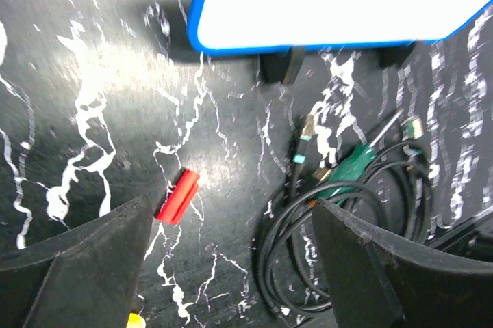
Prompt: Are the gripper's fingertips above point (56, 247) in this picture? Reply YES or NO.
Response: YES

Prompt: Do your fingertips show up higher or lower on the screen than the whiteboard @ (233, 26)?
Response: lower

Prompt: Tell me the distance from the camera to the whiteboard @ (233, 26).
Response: around 0.178 m

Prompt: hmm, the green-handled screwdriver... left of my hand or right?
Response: right

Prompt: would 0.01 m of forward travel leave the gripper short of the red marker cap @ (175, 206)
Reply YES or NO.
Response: YES

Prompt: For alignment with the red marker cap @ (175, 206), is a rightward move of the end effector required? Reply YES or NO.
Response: NO

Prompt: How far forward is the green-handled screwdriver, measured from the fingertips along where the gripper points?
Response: around 0.090 m

